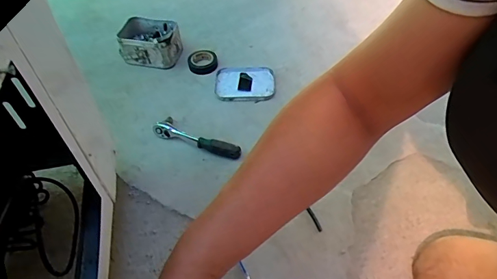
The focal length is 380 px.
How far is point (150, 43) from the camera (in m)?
0.719
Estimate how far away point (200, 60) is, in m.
0.735
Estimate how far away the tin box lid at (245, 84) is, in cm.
70.9
